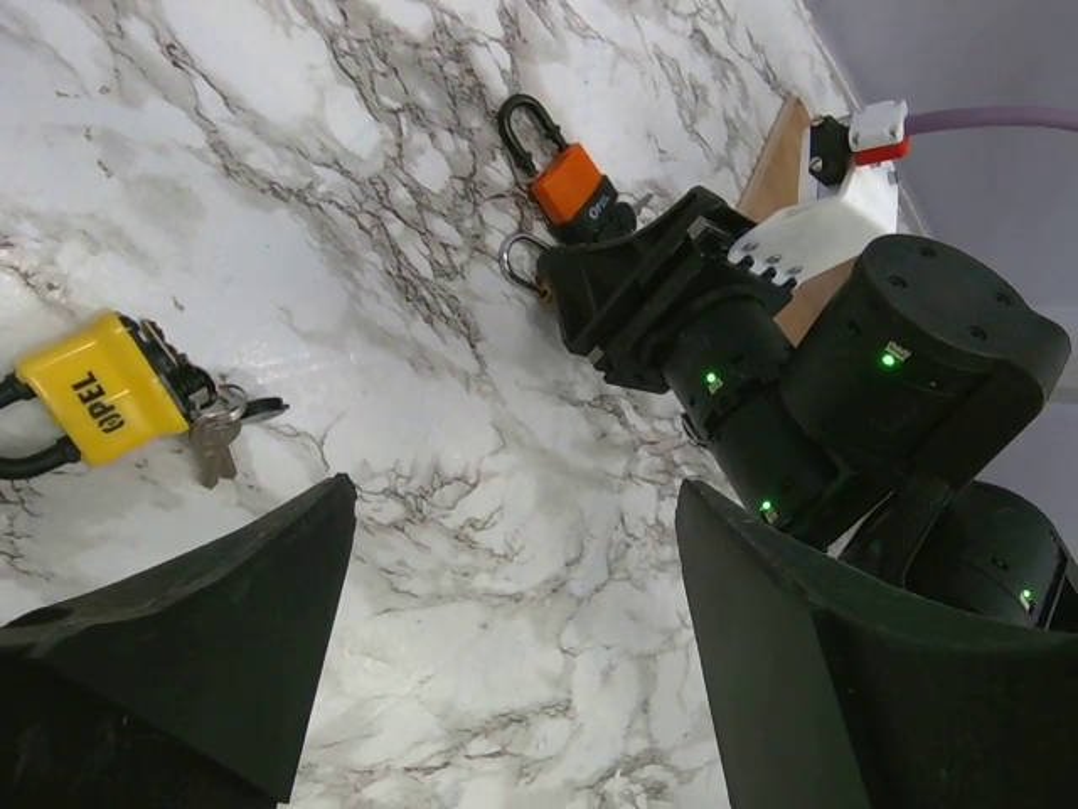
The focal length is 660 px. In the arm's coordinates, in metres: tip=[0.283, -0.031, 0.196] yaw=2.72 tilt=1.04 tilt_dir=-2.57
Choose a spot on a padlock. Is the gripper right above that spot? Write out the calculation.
Padlock: pixel (570, 189)
Where the gripper would land: (241, 435)
Offset right in the picture ~ 0.173 m
Offset up in the picture ~ 0.129 m
Picture right, in the arm's axes = (cos(yaw), sin(yaw)) = (cos(2.72), sin(2.72)) = (-0.912, 0.409)
Picture up, in the arm's axes = (-sin(yaw), cos(yaw)) = (-0.409, -0.912)
Move = offset right * picture right + offset up * picture up = 0.173 * (-0.912, 0.409) + 0.129 * (-0.409, -0.912) = (-0.211, -0.047) m
Target = tip + move = (0.283, -0.031) + (-0.211, -0.047) = (0.072, -0.078) m
Distance to move = sqrt((-0.211)**2 + (-0.047)**2) = 0.216 m
Lined up (within 0.02 m)? 0.216 >= 0.02, so no
